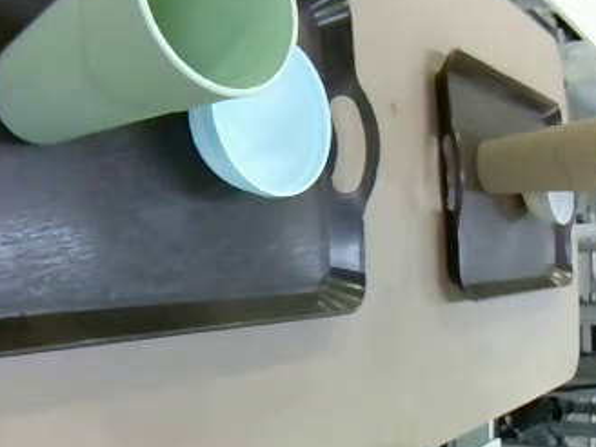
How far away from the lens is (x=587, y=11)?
136.3 cm

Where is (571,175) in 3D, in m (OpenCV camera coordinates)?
(0.302, -0.060, 0.694)

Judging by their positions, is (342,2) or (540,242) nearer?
(342,2)

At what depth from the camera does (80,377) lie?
370 millimetres

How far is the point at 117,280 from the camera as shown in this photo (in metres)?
0.393

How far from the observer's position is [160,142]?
16.83 inches

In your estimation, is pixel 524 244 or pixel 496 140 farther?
pixel 524 244

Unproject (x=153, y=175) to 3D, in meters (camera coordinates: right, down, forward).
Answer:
(-0.093, -0.032, 0.421)

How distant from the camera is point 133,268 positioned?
40.3 centimetres

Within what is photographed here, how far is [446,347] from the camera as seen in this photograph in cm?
70.2

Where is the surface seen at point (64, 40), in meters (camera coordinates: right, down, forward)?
(-0.100, -0.082, 0.270)

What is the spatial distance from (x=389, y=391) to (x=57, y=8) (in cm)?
46.5

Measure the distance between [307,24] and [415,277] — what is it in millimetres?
271

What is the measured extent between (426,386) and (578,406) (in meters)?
2.353

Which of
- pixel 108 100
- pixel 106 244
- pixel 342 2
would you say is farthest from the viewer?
pixel 342 2

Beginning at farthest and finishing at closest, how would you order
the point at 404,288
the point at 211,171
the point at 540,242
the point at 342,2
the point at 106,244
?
the point at 540,242
the point at 404,288
the point at 342,2
the point at 211,171
the point at 106,244

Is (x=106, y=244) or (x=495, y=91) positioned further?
(x=495, y=91)

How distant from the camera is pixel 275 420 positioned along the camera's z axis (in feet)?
1.612

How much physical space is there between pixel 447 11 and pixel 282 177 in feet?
1.463

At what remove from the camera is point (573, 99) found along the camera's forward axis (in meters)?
3.892

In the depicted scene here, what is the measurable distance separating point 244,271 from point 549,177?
16.30 inches

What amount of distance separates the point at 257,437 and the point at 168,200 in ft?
0.620

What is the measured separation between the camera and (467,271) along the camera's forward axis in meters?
0.741
